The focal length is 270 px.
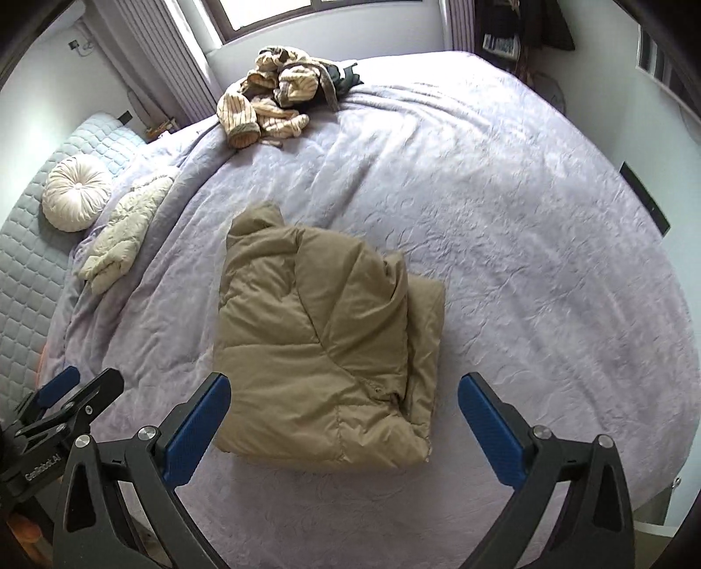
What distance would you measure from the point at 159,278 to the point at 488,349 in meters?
0.732

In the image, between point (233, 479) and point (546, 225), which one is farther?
point (546, 225)

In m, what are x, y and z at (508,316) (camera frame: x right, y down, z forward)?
(0.243, 0.025, 0.346)

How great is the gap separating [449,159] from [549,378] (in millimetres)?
479

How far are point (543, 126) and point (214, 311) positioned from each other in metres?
0.983

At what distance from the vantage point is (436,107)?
62.3 cm

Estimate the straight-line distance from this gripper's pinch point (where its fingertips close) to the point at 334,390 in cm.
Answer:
14.8

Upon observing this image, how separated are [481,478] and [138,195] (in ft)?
3.595

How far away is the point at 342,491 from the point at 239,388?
189 mm

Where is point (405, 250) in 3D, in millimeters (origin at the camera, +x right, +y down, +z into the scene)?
(102, -81, 438)

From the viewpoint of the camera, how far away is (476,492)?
24.8cm

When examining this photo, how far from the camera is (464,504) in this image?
0.244 meters

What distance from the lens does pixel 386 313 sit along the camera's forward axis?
0.941 feet

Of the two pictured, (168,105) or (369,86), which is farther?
(168,105)

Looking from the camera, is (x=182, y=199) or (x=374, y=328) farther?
(x=182, y=199)

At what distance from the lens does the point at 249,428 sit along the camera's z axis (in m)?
0.252

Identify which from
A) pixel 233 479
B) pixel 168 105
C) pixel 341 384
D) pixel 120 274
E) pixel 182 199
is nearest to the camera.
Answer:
pixel 341 384

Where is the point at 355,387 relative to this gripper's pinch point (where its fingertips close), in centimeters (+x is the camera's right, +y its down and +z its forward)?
(1.2, 5.5, 14.3)

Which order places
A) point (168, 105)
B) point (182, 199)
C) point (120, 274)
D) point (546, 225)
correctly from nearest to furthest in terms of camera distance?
point (546, 225)
point (120, 274)
point (182, 199)
point (168, 105)

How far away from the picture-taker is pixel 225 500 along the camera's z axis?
1.006 ft

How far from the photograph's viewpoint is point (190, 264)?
22.45 inches

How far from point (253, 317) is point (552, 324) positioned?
42.3 centimetres

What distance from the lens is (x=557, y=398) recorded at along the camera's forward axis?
26.8cm

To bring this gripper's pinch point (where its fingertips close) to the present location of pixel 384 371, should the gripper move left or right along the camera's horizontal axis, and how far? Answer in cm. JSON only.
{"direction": "right", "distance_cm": 4.2}

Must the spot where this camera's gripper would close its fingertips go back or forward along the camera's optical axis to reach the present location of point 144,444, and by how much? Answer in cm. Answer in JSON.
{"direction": "back", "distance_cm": 6.8}

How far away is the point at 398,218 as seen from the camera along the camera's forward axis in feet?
1.535

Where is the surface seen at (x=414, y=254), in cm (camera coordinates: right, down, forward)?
(11.6, -7.3, 43.0)
